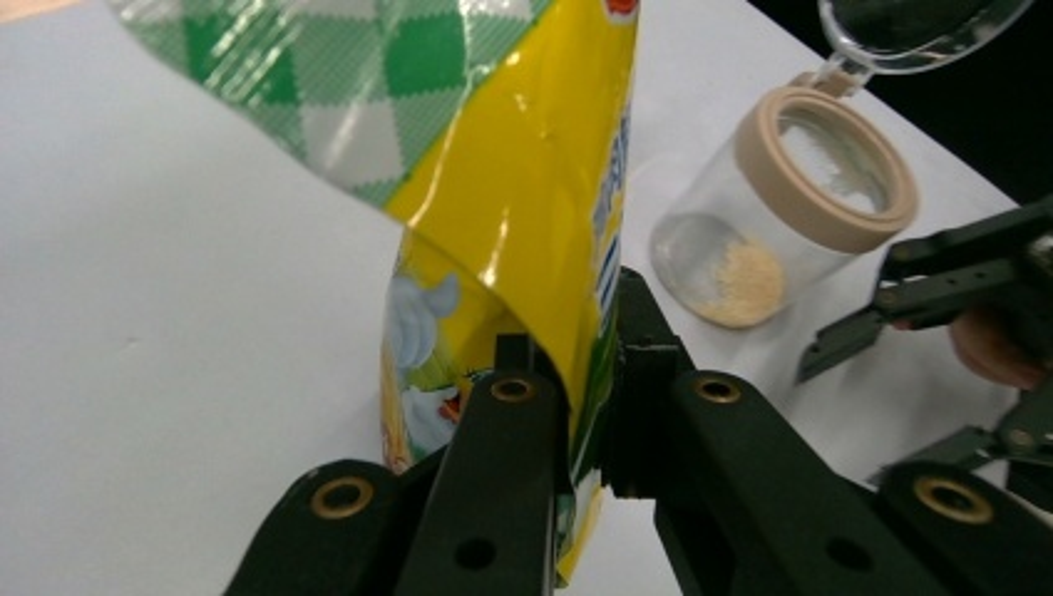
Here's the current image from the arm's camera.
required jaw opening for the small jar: 7.0 cm.
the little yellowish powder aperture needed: 3.5 cm.
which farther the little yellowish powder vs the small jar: The little yellowish powder.
